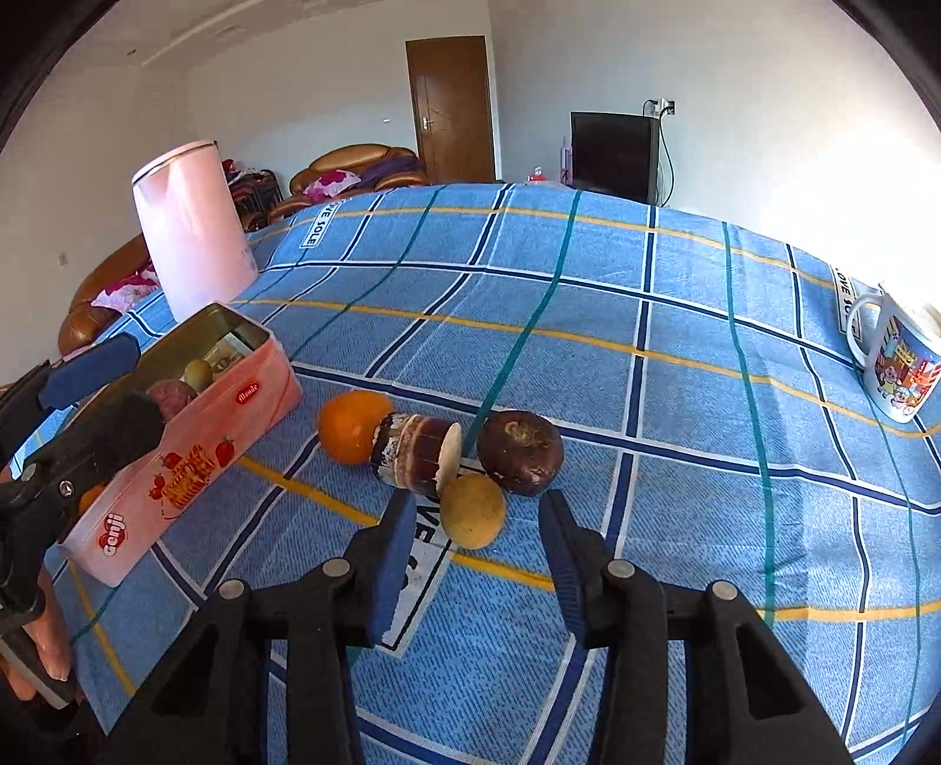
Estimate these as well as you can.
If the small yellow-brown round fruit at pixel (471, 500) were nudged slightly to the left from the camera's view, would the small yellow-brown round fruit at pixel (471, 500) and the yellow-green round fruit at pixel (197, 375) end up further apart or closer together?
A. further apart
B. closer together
B.
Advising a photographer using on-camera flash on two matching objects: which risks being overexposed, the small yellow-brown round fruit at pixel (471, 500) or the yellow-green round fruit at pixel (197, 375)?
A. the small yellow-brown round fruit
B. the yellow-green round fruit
A.
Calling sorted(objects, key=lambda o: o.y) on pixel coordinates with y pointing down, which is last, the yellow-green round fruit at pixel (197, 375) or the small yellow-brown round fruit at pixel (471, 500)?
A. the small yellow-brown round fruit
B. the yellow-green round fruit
A.
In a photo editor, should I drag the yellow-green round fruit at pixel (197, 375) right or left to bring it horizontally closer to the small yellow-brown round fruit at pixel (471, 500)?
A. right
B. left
A.
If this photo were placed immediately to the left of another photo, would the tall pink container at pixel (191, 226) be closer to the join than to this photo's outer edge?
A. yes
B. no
B.
